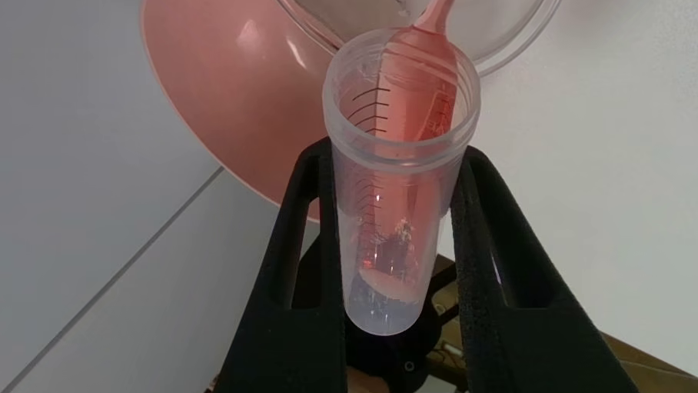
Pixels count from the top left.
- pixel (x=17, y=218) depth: 29.7cm
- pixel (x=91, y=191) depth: 33.6cm
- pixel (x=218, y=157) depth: 29.0cm
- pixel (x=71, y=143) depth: 30.7cm
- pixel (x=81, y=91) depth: 29.7cm
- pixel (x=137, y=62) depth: 32.4cm
